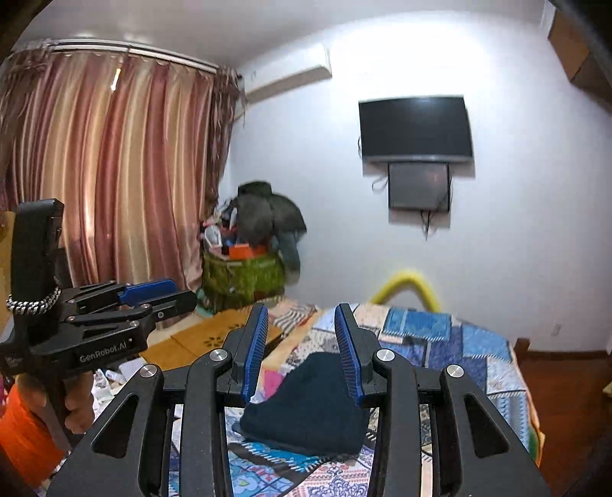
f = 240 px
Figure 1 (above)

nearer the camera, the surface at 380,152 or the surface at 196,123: surface at 380,152
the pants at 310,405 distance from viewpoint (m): 0.41
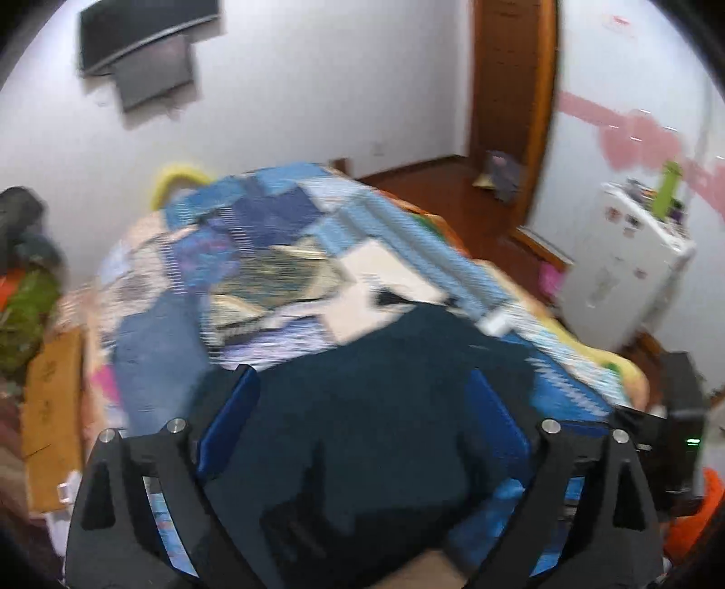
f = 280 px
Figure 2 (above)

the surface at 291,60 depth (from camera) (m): 1.07
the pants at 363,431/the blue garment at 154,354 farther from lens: blue garment
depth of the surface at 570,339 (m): 0.30
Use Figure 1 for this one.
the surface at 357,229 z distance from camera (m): 1.63
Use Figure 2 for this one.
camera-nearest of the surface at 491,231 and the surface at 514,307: surface at 514,307
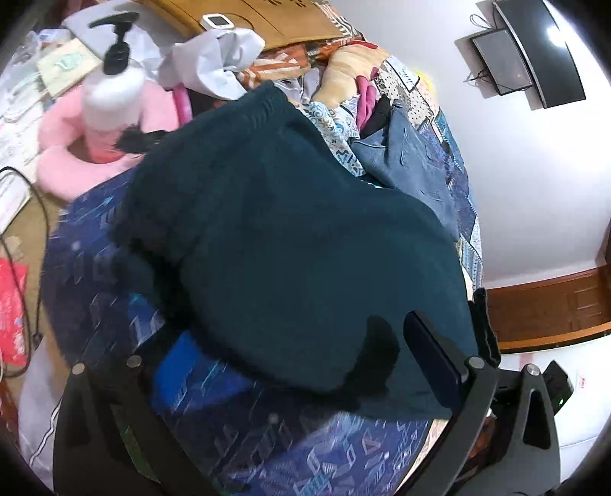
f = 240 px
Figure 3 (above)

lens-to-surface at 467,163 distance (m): 1.35
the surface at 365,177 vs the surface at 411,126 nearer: surface at 365,177
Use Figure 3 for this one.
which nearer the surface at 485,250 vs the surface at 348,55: surface at 348,55
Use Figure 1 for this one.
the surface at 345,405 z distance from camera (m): 0.40
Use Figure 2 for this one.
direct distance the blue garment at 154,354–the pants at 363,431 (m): 0.37
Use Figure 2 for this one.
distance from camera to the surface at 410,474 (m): 0.20
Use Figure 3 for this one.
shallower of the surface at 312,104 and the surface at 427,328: surface at 427,328
